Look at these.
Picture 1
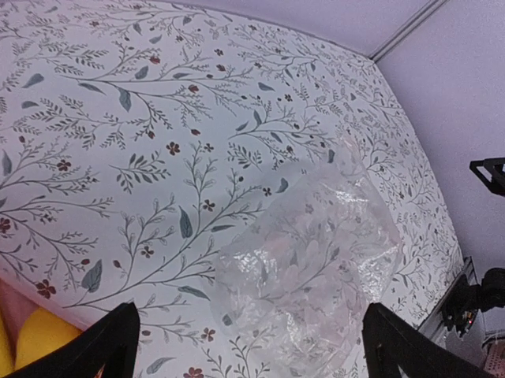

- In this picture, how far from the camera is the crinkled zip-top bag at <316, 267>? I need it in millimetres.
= 335
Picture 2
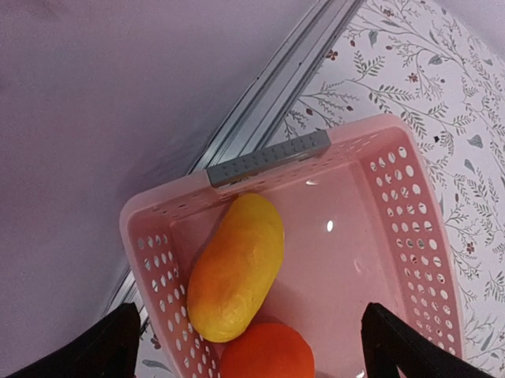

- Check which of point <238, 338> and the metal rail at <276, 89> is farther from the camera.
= metal rail at <276, 89>
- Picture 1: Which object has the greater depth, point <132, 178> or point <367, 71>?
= point <367, 71>
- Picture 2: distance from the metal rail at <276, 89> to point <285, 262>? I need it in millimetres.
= 172
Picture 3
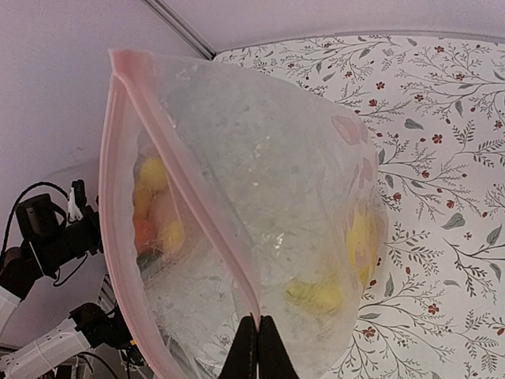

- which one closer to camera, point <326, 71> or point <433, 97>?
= point <433, 97>
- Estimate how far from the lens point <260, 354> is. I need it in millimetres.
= 68
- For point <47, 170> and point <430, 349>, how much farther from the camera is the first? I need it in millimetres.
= 256
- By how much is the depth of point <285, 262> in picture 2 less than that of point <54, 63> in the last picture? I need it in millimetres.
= 219
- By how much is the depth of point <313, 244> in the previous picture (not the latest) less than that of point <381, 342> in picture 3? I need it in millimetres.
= 44
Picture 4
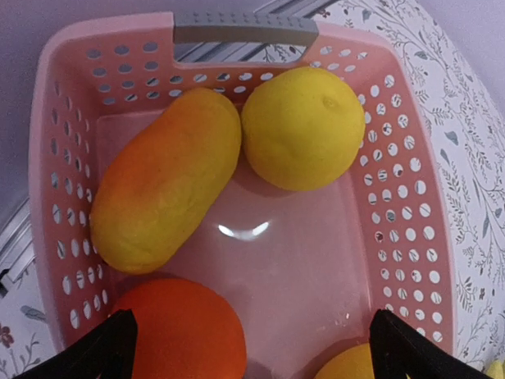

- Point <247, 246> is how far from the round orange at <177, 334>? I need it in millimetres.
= 86
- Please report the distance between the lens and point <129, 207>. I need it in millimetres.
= 119
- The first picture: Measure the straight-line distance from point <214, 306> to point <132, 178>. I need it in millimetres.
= 158
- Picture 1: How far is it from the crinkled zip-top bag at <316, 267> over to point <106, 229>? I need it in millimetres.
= 257
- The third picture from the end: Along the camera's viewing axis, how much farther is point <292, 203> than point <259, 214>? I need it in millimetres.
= 44
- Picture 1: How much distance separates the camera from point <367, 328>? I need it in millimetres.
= 89
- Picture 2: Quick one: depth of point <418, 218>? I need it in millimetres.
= 179
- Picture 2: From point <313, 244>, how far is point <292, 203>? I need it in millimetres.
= 42
